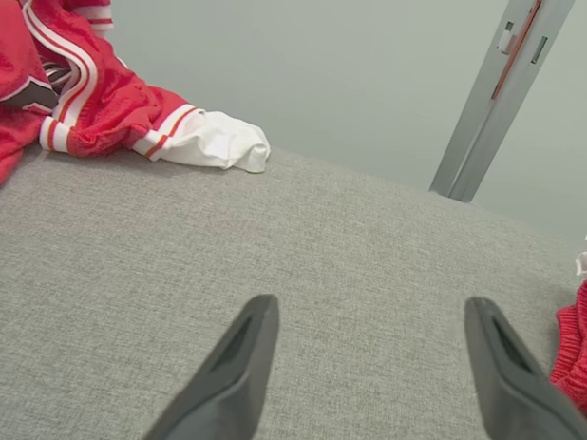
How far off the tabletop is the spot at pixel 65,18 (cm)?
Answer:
5.5 cm.
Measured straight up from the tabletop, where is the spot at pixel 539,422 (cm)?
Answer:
12.7 cm.
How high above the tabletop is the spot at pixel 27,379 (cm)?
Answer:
0.0 cm.
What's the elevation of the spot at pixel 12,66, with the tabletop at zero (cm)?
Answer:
4.7 cm.
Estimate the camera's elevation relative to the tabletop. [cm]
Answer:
18.1 cm.
